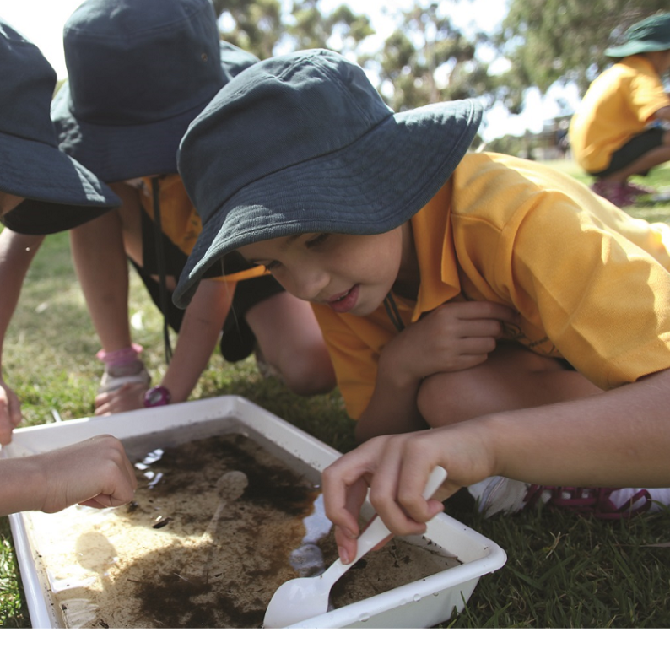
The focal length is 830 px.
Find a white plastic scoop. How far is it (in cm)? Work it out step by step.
Pixel: (321, 586)
Edges: (264, 626), (444, 473)
Apparent span = sqrt((444 - 264)**2 + (626 - 473)**2) = 236 px
Actual span ~ 16.2 cm
Distance = focal length * actual span / apparent span = 830 * 16.2 / 236 = 57.0 cm
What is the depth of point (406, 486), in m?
0.50
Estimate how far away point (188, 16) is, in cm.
87.9
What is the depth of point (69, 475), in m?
0.58
